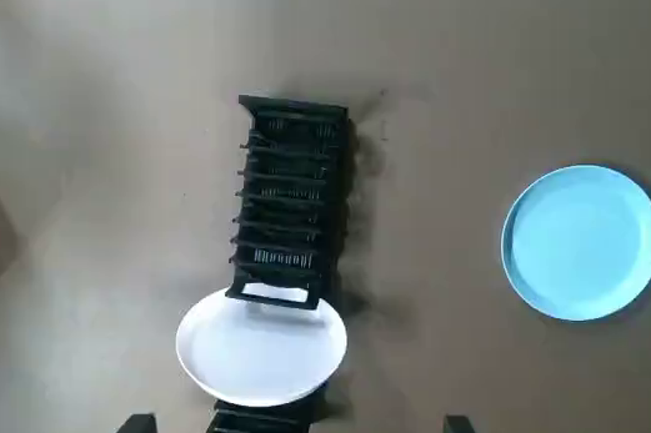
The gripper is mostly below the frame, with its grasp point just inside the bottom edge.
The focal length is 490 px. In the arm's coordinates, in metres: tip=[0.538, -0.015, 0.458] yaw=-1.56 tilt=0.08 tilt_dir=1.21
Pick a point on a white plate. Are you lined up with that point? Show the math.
White plate: pixel (260, 351)
Where the gripper would land: (351, 261)
Error right in the image ≈ -0.100 m
Error up in the image ≈ -0.092 m
Image right, in the arm's axes = (cos(yaw), sin(yaw)) = (cos(-1.56), sin(-1.56)) = (0.011, -1.000)
Image up, in the arm's axes = (-sin(yaw), cos(yaw)) = (1.000, 0.011)
Move = error right * image right + error up * image up = -0.100 * (0.011, -1.000) + (-0.092) * (1.000, 0.011) = (-0.093, 0.099) m
New position = tip + move = (0.538, -0.015) + (-0.093, 0.099) = (0.445, 0.084) m
Distance to move = sqrt((-0.093)^2 + 0.099^2) = 0.136 m
Lined up (within 0.02 m)? 0.136 >= 0.02, so no
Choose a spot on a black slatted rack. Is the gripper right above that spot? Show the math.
Black slatted rack: pixel (291, 187)
Where the gripper would land: (351, 261)
Error right in the image ≈ -0.068 m
Error up in the image ≈ 0.092 m
Image right, in the arm's axes = (cos(yaw), sin(yaw)) = (cos(-1.56), sin(-1.56)) = (0.011, -1.000)
Image up, in the arm's axes = (-sin(yaw), cos(yaw)) = (1.000, 0.011)
Move = error right * image right + error up * image up = -0.068 * (0.011, -1.000) + 0.092 * (1.000, 0.011) = (0.091, 0.069) m
New position = tip + move = (0.538, -0.015) + (0.091, 0.069) = (0.629, 0.054) m
Distance to move = sqrt(0.091^2 + 0.069^2) = 0.114 m
Lined up (within 0.02 m)? 0.114 >= 0.02, so no
